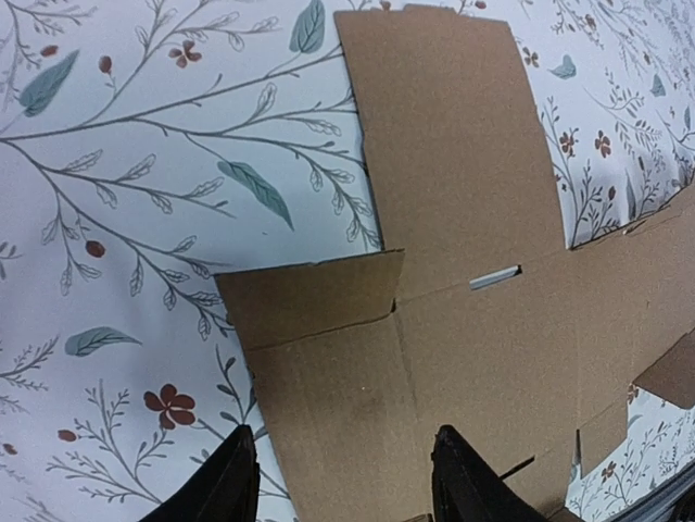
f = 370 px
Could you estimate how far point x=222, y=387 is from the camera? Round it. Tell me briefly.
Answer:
Point x=222, y=387 sits about 12 cm away.
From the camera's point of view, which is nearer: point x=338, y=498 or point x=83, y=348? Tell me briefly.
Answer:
Point x=83, y=348 is nearer.
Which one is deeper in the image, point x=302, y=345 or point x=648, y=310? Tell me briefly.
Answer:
I think point x=648, y=310.
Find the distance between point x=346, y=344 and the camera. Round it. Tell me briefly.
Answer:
I'd say 14 cm.
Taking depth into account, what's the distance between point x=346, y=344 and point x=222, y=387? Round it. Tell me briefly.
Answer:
Just about 5 cm.
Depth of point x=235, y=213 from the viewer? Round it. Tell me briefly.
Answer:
The camera is 13 cm from point x=235, y=213.
